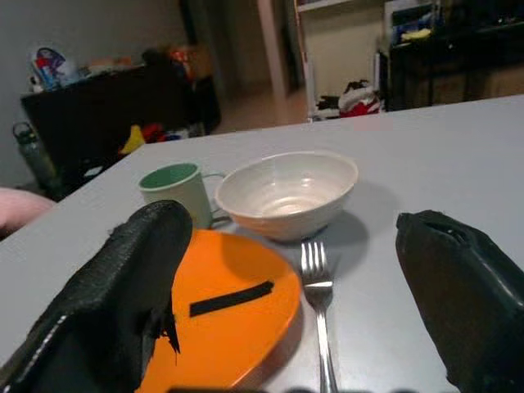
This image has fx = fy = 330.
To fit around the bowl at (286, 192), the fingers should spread 14.6 cm.
